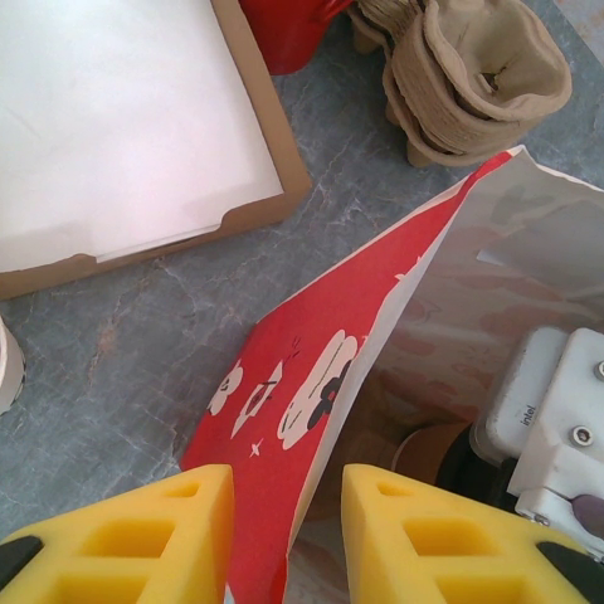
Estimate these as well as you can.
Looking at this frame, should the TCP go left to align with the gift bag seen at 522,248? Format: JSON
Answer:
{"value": false}
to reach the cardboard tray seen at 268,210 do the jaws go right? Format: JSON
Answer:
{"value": false}
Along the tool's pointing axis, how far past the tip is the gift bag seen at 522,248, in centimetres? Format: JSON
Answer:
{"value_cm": 7.2}
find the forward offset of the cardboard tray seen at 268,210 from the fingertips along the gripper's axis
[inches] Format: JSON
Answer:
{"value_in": 10.1}
